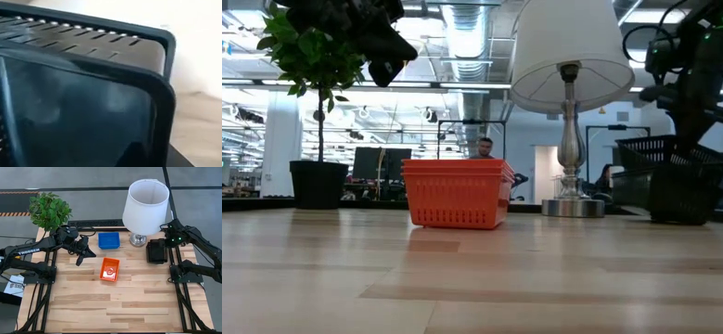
What's the depth of the spot at x=72, y=110 in this frame? Tell me briefly.
=> 0.154 m.
Estimate the distance between the camera and the black basket located at x=27, y=112. Tell me briefly.
=> I'd say 0.161 m.
I'm trying to tell which is farther from the camera, the spot at x=69, y=33 or the spot at x=50, y=106. Tell me briefly.
=> the spot at x=50, y=106
The spot at x=126, y=6 is how far from the camera? Tell me briefly.
=> It's 0.223 m away.
farther from camera: the spot at x=167, y=26 or the spot at x=63, y=141? Tell me briefly.
=> The spot at x=167, y=26 is deeper.
What's the depth to the spot at x=136, y=97? Tell me briefly.
=> Estimated at 0.140 m.
